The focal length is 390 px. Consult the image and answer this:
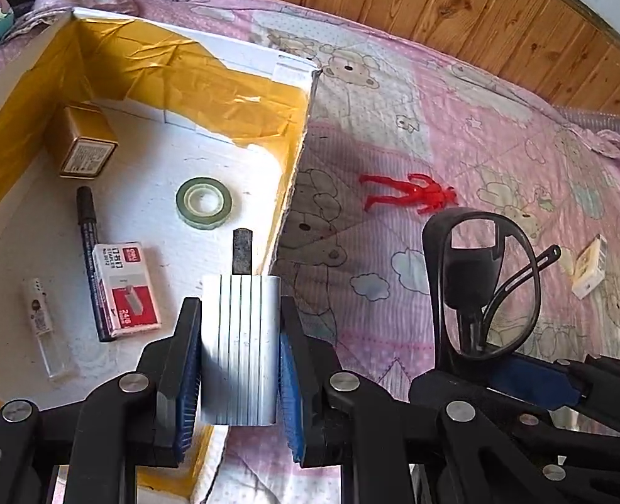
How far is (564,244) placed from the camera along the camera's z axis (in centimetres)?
47.1

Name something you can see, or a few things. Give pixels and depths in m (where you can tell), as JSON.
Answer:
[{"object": "white plug", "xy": [241, 348], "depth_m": 0.102}, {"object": "box", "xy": [296, 134]}]

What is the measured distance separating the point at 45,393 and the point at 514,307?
1.480 feet

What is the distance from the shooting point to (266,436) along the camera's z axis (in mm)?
264

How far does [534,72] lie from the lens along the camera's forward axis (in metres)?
0.567

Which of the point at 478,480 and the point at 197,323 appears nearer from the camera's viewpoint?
the point at 478,480

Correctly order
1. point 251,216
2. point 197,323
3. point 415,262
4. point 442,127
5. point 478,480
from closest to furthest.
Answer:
point 478,480 → point 197,323 → point 251,216 → point 415,262 → point 442,127

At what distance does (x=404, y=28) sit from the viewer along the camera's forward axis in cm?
52.9

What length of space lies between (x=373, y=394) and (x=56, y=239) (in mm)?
297

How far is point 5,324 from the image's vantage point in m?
0.229

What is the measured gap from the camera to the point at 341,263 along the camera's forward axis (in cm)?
34.6

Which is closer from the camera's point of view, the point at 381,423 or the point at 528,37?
the point at 381,423

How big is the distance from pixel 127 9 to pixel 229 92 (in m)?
0.266

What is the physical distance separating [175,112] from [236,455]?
0.311 m

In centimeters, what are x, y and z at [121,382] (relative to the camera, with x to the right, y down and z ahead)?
(-4.0, 3.0, 7.5)

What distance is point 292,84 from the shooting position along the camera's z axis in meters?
0.292

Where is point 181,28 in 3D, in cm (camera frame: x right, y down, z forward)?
(-9.6, -17.6, 25.5)

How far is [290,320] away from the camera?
0.110m
